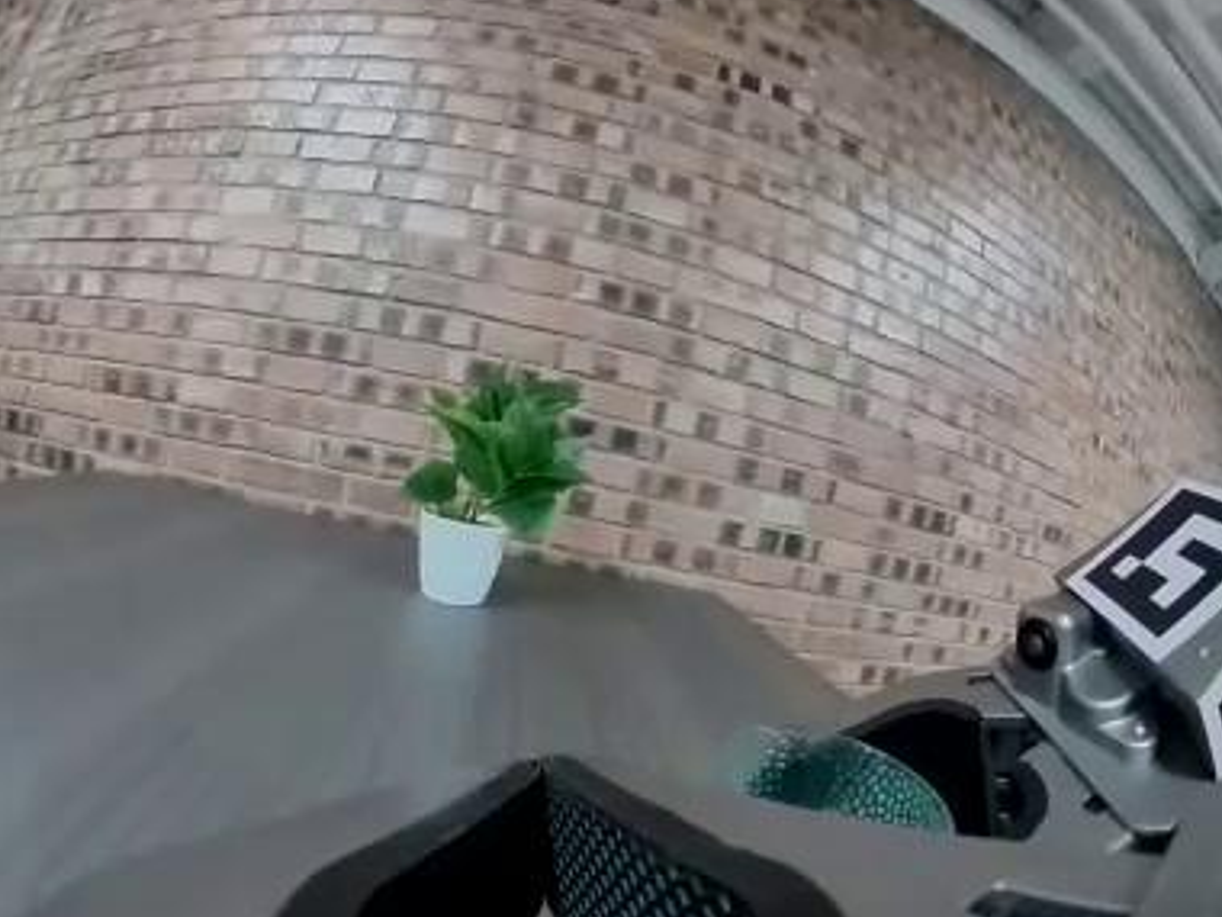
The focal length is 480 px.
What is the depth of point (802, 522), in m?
0.876
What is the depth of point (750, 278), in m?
0.803
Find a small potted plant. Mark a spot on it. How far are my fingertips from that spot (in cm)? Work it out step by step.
Where the fingertips would meet: at (585, 732), depth ≈ 11.0 cm
Small potted plant: at (512, 461), depth ≈ 48.6 cm
Forward = object depth - fingertip depth = 48.6 - 11.0 = 37.6 cm
Right of the fingertips ≈ -4.7 cm
Down from the fingertips ≈ -10.2 cm
Total distance = sqrt(forward^2 + right^2 + down^2) = sqrt(37.6^2 + (-4.7)^2 + (-10.2)^2) = 39.2 cm
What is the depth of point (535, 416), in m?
0.525
